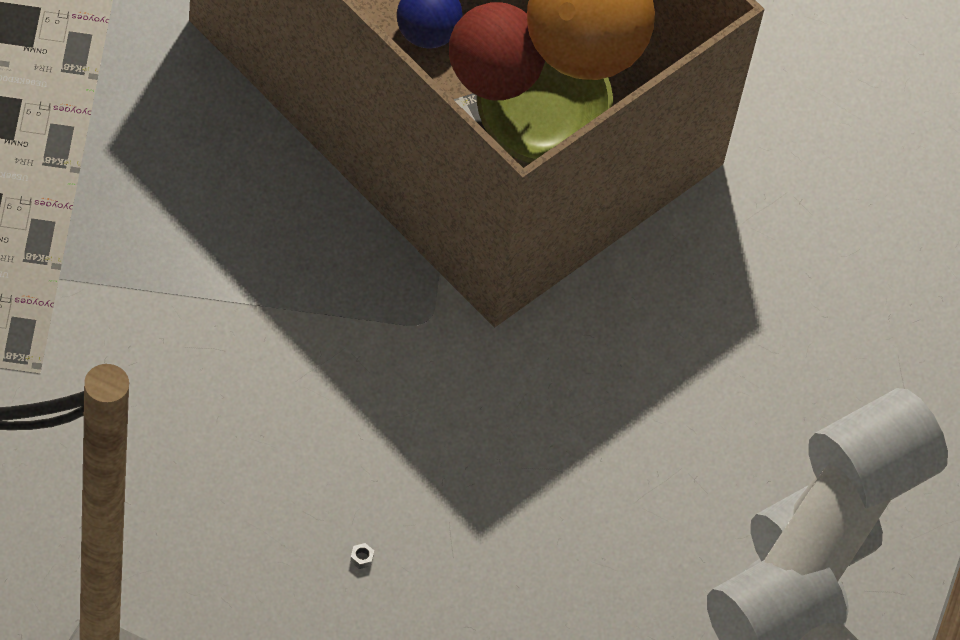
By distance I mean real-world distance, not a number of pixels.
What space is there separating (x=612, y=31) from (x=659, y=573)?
32.9 centimetres

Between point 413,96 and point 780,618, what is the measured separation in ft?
1.45

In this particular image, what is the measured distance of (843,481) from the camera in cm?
212.9

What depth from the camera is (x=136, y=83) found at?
252.9 centimetres

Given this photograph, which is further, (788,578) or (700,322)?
(700,322)

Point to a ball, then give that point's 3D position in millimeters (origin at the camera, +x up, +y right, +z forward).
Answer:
[428,21], at (192, -33, 2529)

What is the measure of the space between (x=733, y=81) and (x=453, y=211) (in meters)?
0.20

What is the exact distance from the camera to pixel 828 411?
244.9cm

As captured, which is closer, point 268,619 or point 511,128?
point 268,619

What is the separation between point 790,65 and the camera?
8.488ft

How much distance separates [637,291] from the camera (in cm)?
248.3

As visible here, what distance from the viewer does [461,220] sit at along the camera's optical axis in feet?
7.91

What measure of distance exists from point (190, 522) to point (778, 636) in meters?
0.42

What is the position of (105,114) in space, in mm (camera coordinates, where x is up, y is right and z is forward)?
(132, -240, 2514)

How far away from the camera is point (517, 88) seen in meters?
2.43

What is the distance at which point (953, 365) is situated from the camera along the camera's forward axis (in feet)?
8.12

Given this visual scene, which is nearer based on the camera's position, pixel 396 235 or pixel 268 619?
pixel 268 619

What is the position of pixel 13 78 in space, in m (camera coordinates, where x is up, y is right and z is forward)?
(0.155, -0.300, 2.522)
